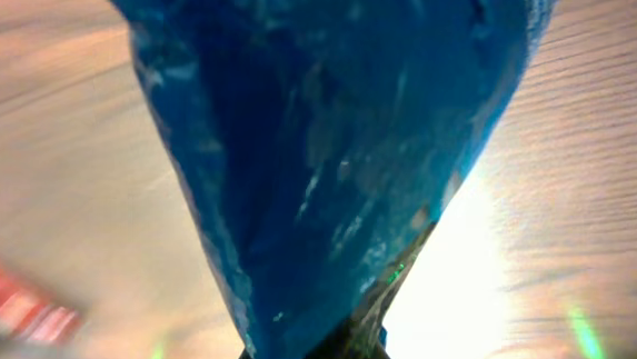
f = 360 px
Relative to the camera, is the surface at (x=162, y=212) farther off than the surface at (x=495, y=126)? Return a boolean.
True
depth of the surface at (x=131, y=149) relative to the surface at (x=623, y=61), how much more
About 0.032 m
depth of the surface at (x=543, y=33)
About 0.119 m
